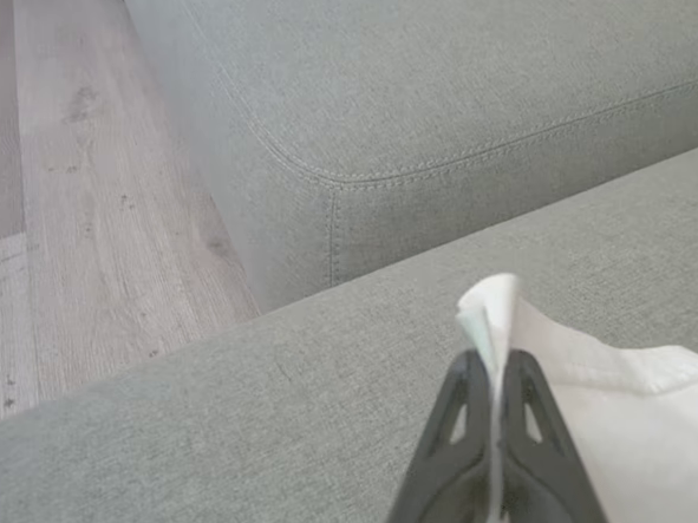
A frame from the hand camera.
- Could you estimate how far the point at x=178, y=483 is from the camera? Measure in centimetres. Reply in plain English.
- The point at x=178, y=483 appears at a camera distance of 21.1 centimetres.
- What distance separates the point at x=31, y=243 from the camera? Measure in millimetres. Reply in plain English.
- Relative to the camera, the point at x=31, y=243 sits at a depth of 980 millimetres.
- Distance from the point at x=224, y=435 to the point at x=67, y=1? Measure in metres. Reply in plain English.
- Going straight from the point at x=67, y=1 to the point at x=224, y=435 covers 1.799 metres.
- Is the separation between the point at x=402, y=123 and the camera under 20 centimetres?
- no
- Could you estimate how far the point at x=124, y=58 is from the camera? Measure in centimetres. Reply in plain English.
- The camera is separated from the point at x=124, y=58 by 143.1 centimetres.
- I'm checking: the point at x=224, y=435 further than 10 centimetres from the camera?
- yes
